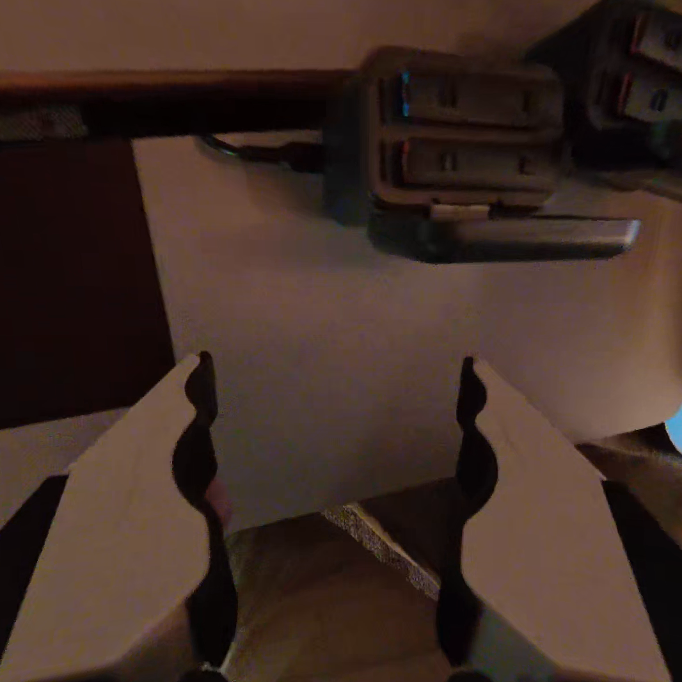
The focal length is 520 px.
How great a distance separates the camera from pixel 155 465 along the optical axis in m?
0.09

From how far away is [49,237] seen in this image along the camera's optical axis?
19.3 cm

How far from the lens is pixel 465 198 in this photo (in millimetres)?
183

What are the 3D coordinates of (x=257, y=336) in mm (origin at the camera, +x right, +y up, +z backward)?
(-35, 0, -216)

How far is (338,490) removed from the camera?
230 mm

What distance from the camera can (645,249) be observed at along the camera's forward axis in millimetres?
275

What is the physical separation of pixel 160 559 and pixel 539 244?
0.422ft

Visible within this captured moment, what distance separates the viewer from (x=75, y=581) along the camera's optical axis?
6.8 centimetres

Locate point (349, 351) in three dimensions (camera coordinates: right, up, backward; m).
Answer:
(0.004, -0.007, -0.229)

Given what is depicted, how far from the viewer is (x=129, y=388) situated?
20.2 cm

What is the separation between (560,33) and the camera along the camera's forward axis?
21.6 cm

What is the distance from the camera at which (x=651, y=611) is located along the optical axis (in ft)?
0.21

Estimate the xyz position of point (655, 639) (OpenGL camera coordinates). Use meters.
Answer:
(0.040, -0.038, -0.060)
